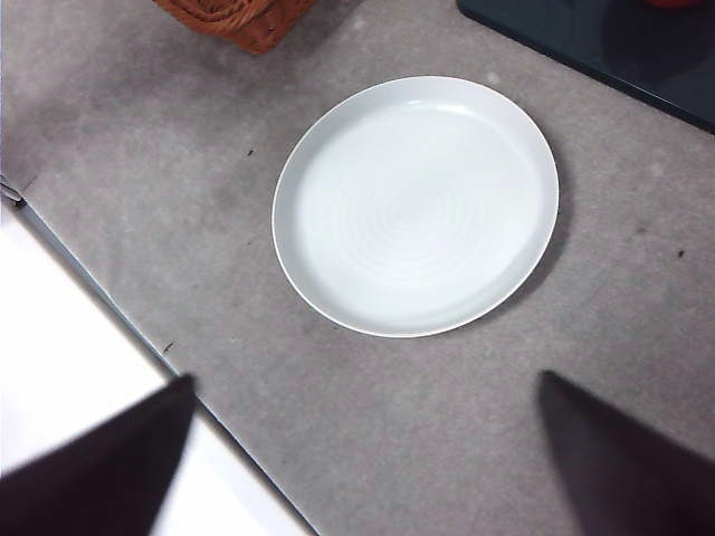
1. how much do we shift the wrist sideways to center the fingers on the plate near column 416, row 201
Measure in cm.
About 3 centimetres right.
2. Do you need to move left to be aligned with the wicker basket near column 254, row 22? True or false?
true
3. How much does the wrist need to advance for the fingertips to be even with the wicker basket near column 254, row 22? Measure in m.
Roughly 0.32 metres.
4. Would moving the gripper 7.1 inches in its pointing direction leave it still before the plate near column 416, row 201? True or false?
true
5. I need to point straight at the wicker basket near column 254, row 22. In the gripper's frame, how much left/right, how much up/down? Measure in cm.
The gripper should go 9 centimetres left and 11 centimetres up.
